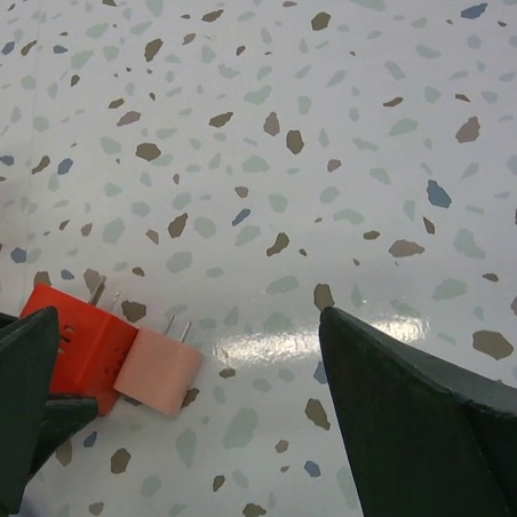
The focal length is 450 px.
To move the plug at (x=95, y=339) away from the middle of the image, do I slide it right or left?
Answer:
Left.
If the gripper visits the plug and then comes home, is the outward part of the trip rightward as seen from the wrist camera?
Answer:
No.
